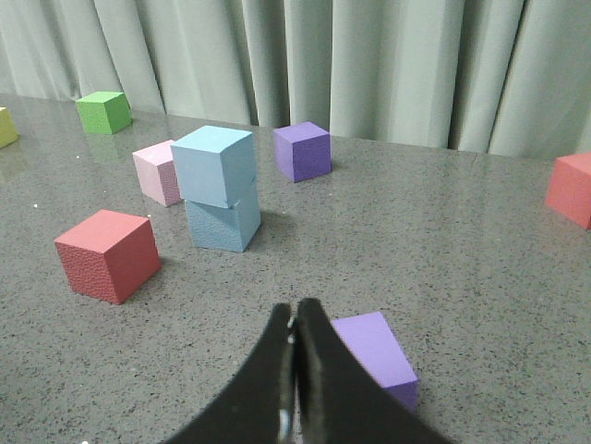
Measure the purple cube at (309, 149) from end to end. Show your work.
Actual span: about 7.9 cm
Opposite edges: (276, 158), (330, 144)
Span in the image = sqrt((330 - 276)^2 + (158 - 144)^2) = 56 px
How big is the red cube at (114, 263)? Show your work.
Actual span: about 9.0 cm
Opposite edges: (95, 214), (127, 297)
Span in the image = sqrt((127 - 95)^2 + (297 - 214)^2) = 89 px
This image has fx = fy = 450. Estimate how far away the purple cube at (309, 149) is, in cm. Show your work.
Distance = focal length * actual span / span in the image = 450 * 7.9 / 56 = 63.5 cm
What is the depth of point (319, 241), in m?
0.50
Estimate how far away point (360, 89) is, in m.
0.74
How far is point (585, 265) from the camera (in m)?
0.44
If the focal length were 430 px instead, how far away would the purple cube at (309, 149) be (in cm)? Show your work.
Distance = focal length * actual span / span in the image = 430 * 7.9 / 56 = 60.7 cm
